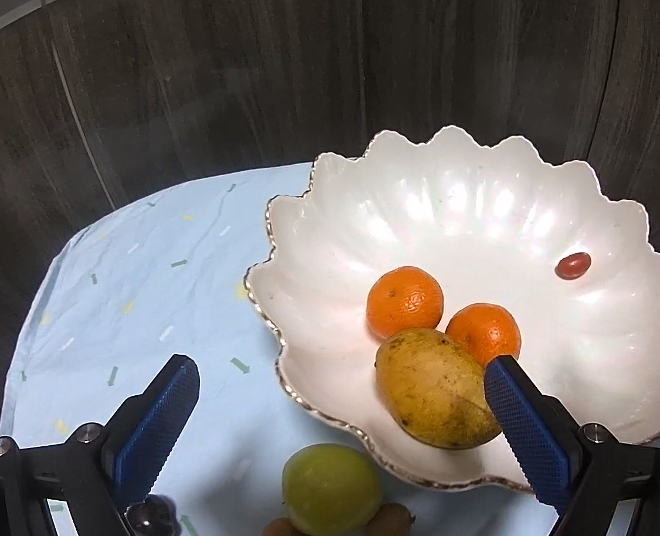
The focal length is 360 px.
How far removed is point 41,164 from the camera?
31.0cm

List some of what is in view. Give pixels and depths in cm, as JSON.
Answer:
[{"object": "dark cherry", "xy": [152, 518], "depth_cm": 13.8}, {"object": "yellow mango", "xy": [434, 395], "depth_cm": 16.0}, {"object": "small red fruit", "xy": [573, 264], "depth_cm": 23.2}, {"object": "green fruit", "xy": [332, 490], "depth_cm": 13.4}, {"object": "pale blue cloth", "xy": [135, 281], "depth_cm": 28.4}, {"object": "white scalloped bowl", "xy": [493, 222], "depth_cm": 28.6}]

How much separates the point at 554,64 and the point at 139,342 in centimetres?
49.4

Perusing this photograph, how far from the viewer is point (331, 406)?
0.149 metres

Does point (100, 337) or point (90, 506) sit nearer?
point (90, 506)

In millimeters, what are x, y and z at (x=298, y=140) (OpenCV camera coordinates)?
(-52, -204, 552)

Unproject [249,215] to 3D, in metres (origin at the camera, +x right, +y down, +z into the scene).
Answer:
(-0.078, -0.050, 0.337)

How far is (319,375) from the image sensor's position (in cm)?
17.5

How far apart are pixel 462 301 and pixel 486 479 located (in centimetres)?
14.8

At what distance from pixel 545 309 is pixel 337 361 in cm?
15.7

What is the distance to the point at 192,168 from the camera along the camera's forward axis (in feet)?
1.509

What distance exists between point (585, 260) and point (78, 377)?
40.0 cm

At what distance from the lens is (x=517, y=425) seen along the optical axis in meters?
0.081

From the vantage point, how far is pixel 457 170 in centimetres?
29.3

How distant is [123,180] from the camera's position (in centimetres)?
40.0

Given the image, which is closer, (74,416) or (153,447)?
(153,447)

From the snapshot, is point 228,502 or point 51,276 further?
point 51,276

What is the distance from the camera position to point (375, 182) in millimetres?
283
